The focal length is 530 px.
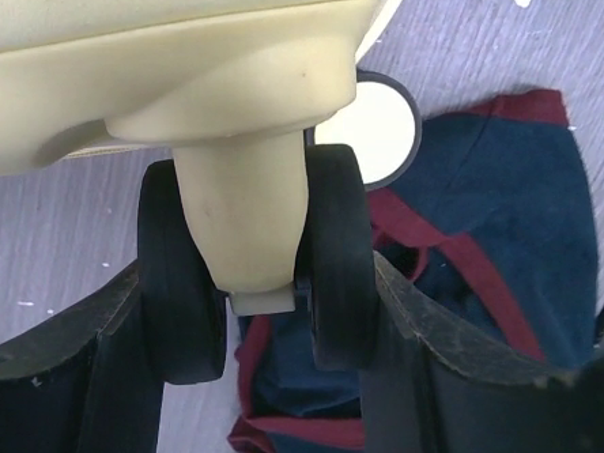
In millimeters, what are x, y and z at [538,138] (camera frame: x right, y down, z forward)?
(115, -44, 265)

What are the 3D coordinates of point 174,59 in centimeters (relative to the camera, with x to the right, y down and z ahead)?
(-2.0, -2.7, 8.2)

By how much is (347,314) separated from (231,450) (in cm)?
30.1

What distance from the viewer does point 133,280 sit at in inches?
4.50

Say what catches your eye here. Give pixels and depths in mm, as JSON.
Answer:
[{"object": "black twin-wheeled caster", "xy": [241, 257], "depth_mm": 112}]

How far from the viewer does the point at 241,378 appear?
311 millimetres

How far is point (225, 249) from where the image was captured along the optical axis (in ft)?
0.36

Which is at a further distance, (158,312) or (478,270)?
(478,270)

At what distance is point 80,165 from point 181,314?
0.23 metres

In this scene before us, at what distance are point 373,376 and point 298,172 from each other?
4.6cm

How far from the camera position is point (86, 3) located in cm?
7.3

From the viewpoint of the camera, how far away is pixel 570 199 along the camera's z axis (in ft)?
0.91

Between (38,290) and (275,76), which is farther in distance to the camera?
(38,290)

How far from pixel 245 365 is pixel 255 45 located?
0.827ft

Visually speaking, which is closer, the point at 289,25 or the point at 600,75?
the point at 289,25

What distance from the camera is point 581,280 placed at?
0.991ft

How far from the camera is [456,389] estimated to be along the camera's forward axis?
67 millimetres

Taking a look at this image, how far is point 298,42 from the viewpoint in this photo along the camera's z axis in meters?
0.09
